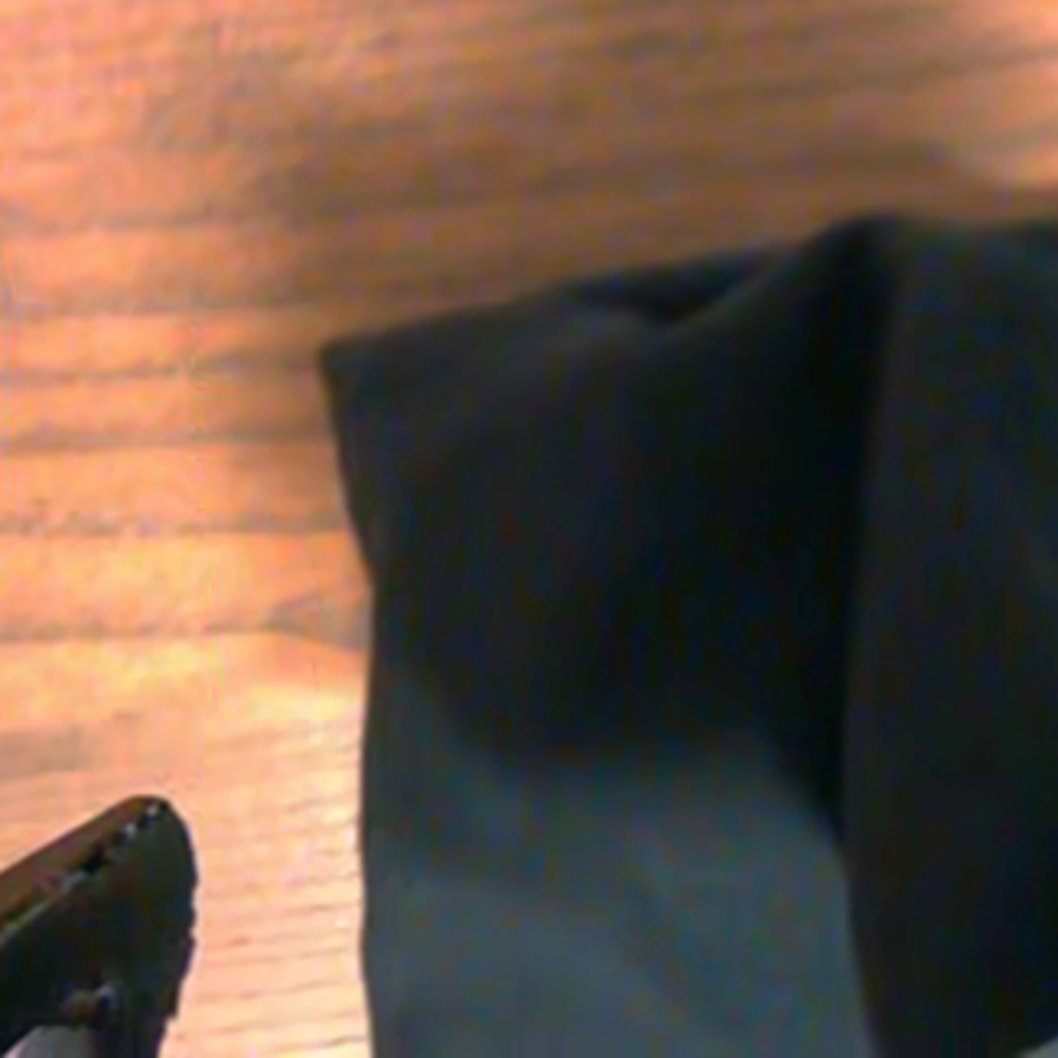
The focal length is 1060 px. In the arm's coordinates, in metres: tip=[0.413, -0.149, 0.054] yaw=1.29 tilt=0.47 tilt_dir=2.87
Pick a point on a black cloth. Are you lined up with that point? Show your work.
Black cloth: at (929, 542)
Where the gripper would land: (621, 788)
Offset right in the picture ≈ 0.032 m
Offset up in the picture ≈ 0.027 m
Picture right, in the arm's axes = (cos(yaw), sin(yaw)) = (cos(1.29), sin(1.29)) = (0.277, 0.961)
Picture up, in the arm's axes = (-sin(yaw), cos(yaw)) = (-0.961, 0.277)
Move = offset right × picture right + offset up × picture up = 0.032 × (0.277, 0.961) + 0.027 × (-0.961, 0.277) = (-0.017, 0.038) m
Goal = tip + move = (0.413, -0.149) + (-0.017, 0.038) = (0.396, -0.111) m
Distance to move = √((-0.017)² + 0.038²) = 0.042 m
Lined up (within 0.02 m)? 0.042 ≥ 0.02, so no
